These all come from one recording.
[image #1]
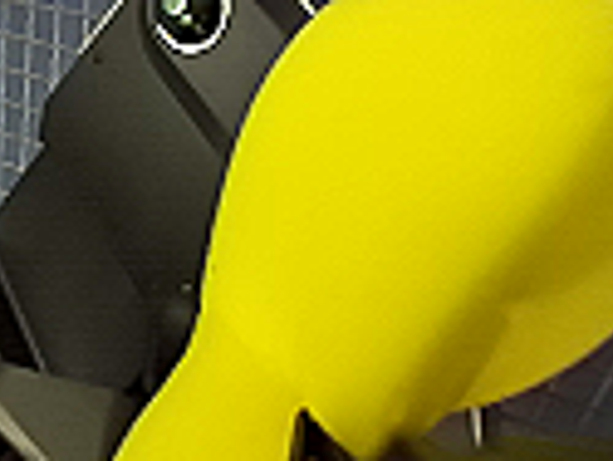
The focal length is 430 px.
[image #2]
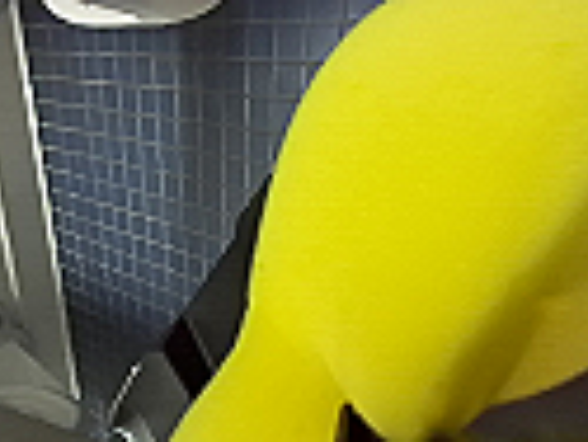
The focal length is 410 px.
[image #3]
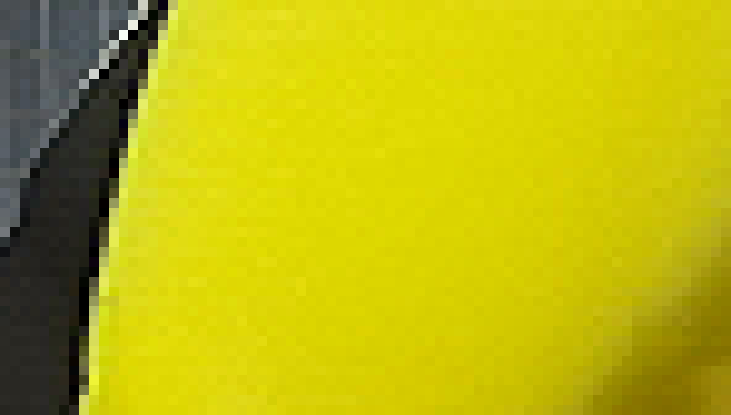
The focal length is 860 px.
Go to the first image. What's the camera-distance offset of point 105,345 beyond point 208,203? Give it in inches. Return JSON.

{"estimate_in": 3.8}

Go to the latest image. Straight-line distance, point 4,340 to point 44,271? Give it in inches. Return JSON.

{"estimate_in": 2.2}

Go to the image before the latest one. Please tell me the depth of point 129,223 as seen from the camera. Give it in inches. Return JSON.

{"estimate_in": 34.6}

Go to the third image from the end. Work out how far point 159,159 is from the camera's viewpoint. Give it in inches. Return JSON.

{"estimate_in": 11.3}

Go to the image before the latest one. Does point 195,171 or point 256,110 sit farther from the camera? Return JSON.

{"estimate": "point 195,171"}

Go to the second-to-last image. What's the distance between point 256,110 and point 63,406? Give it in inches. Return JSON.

{"estimate_in": 29.4}

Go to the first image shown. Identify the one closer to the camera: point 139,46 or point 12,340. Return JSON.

{"estimate": "point 139,46"}

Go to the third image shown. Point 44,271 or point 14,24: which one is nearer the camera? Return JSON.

{"estimate": "point 44,271"}

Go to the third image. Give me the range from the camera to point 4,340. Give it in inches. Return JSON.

{"estimate_in": 16.9}

